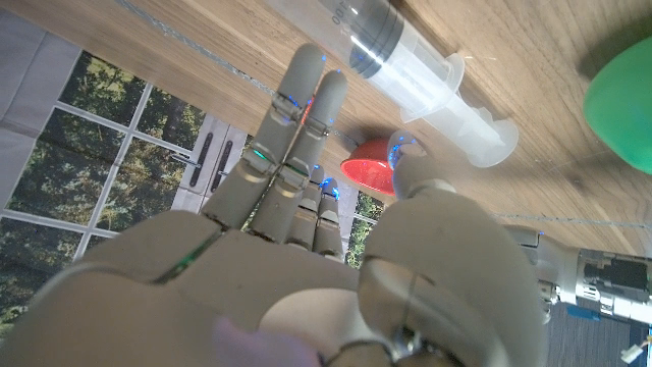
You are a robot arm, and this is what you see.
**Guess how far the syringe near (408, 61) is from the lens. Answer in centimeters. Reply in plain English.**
Somewhere near 16.5 centimeters.

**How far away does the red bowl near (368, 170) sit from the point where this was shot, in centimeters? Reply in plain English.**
Estimated at 43.5 centimeters.

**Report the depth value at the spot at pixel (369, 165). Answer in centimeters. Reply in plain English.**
Roughly 42.7 centimeters from the viewpoint.

